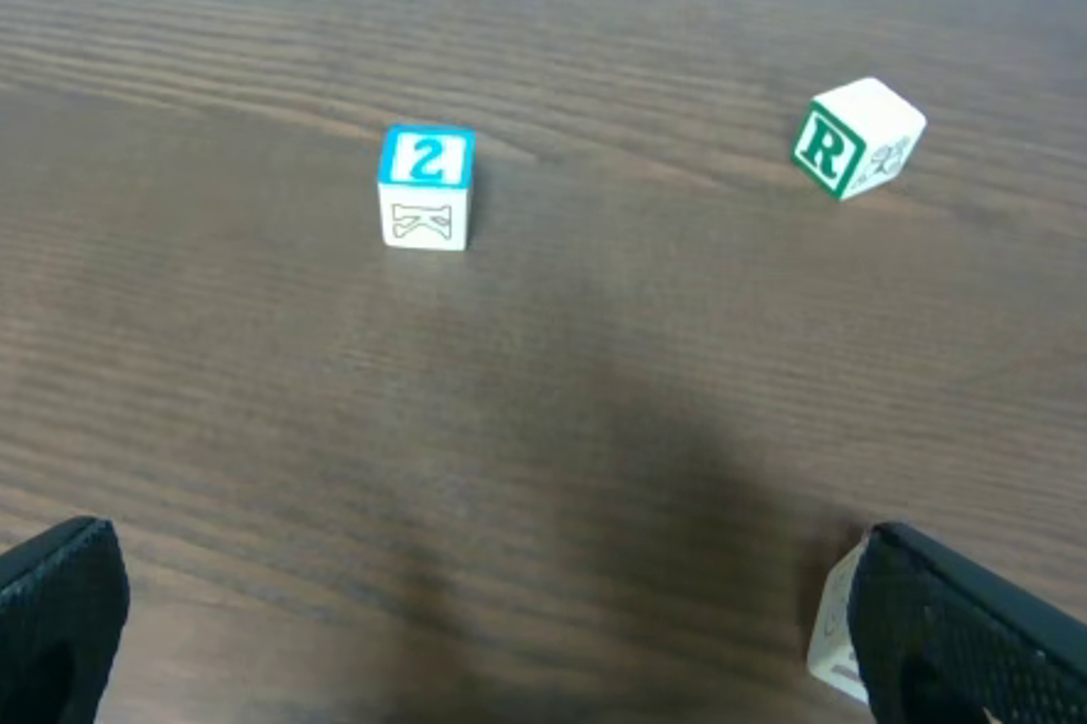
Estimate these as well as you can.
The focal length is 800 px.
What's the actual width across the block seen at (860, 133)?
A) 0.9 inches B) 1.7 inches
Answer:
B)
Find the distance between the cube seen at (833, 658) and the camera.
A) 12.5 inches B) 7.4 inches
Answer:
B)
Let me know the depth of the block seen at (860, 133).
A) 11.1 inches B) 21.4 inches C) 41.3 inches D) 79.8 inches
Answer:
A)
